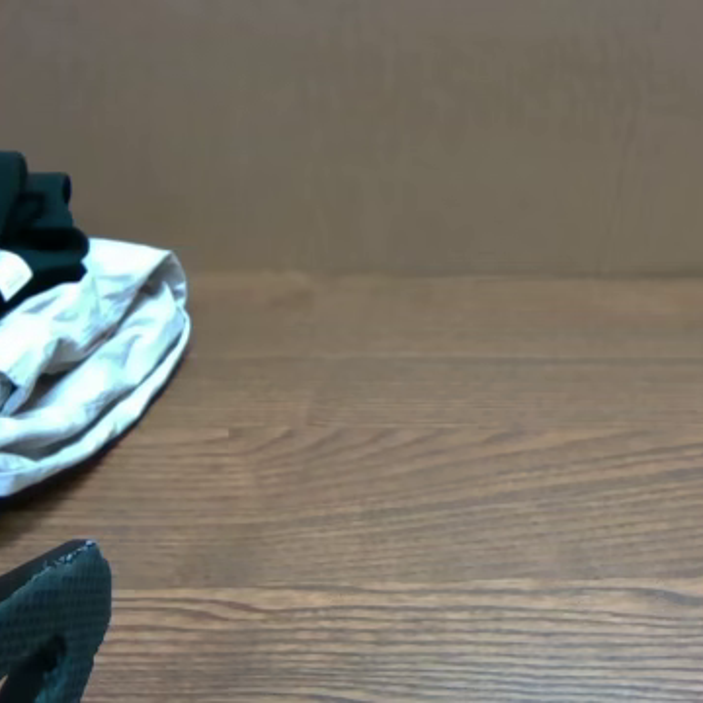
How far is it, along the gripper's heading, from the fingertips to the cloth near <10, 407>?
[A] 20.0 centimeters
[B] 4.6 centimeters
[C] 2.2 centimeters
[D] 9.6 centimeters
[A]
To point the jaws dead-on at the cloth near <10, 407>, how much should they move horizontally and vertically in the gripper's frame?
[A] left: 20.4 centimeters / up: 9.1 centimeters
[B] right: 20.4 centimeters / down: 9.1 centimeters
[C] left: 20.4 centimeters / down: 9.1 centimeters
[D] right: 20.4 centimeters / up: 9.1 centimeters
[C]
